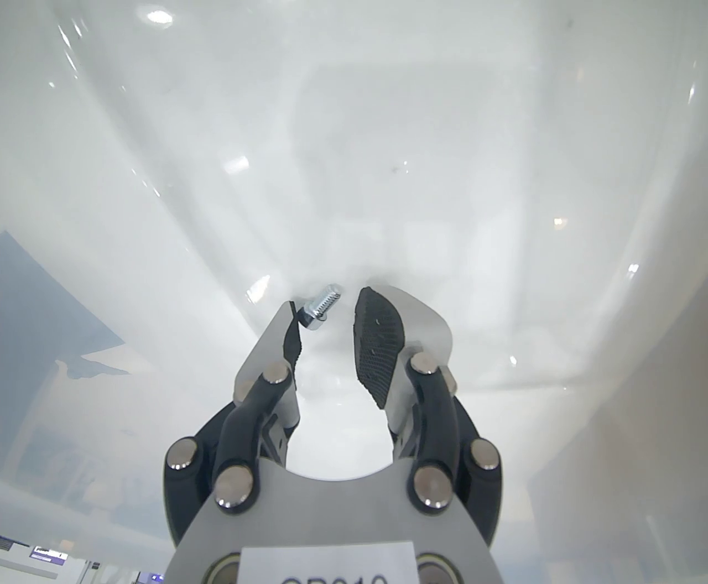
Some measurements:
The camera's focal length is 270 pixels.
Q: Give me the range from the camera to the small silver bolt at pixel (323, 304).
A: approx. 0.131 m
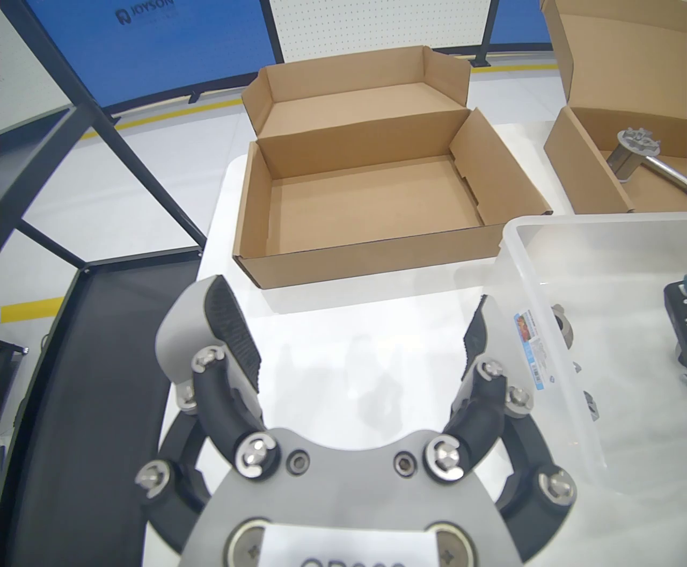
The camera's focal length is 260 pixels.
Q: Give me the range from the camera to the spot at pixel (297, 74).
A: approx. 0.467 m
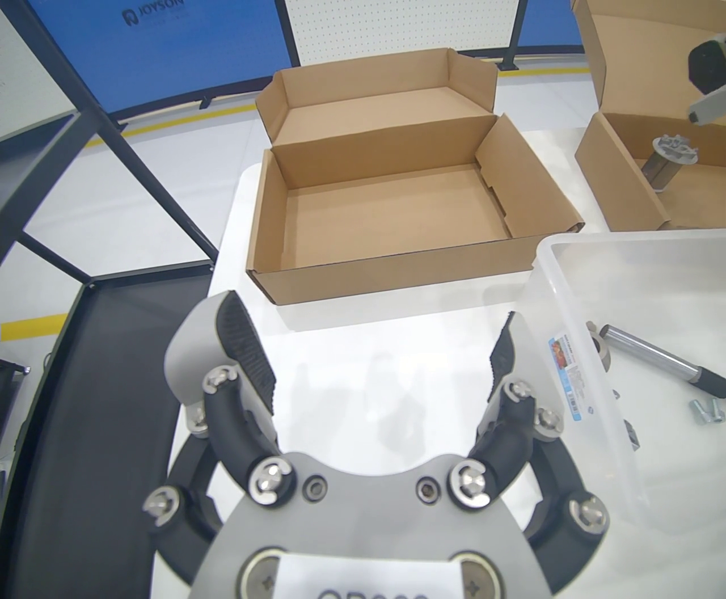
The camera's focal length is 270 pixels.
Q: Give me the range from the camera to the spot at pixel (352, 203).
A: approx. 0.379 m
